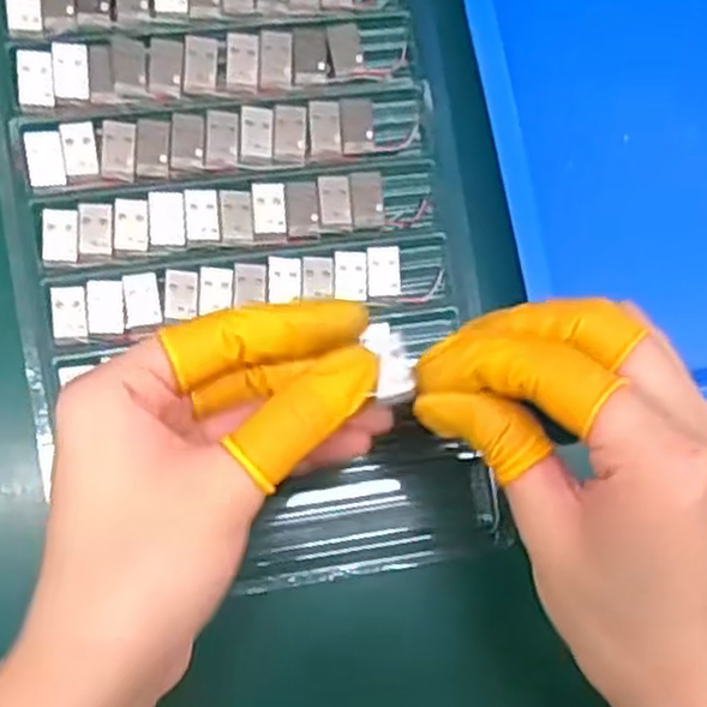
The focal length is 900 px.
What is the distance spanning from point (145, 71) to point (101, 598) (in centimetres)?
20.6

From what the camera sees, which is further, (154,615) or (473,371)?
(473,371)

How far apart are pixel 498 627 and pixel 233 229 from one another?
17.7cm

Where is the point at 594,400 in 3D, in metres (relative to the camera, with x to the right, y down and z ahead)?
(0.062, 0.013, 0.231)

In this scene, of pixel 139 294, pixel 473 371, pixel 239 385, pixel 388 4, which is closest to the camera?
pixel 473 371

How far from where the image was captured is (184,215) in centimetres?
34.1

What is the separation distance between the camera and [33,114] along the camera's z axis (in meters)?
0.344

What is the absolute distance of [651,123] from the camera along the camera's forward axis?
387mm

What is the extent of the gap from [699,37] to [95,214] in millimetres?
250

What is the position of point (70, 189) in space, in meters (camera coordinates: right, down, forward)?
(-0.101, -0.056, 0.340)

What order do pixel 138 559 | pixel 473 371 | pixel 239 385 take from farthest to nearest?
pixel 239 385 > pixel 473 371 > pixel 138 559

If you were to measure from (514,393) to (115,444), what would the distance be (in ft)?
0.352

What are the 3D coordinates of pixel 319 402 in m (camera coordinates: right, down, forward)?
(-0.009, 0.014, 0.248)

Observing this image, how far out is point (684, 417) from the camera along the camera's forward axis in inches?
9.19

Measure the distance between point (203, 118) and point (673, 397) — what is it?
0.662 ft

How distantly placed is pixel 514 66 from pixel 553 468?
19.7 cm

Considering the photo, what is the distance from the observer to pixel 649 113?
38.8cm

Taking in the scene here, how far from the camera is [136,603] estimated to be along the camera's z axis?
22.3cm

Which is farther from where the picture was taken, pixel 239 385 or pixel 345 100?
pixel 345 100

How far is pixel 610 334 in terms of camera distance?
0.801ft

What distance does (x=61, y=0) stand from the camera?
0.353 metres

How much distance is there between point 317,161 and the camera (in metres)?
0.351

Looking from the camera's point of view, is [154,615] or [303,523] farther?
[303,523]
